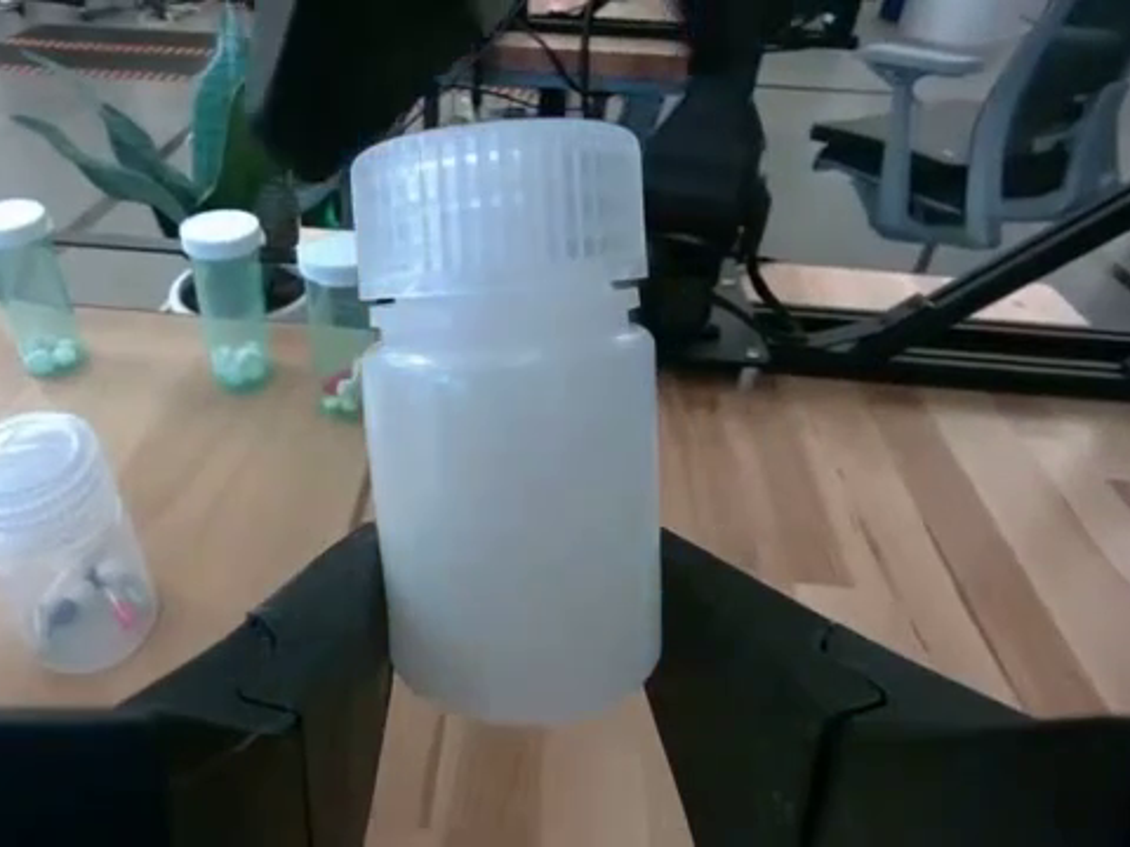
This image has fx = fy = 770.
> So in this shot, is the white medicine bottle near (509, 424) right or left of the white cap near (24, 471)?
right
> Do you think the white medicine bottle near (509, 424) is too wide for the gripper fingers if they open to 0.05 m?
nope
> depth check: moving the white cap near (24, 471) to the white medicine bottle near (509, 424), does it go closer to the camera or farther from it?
closer
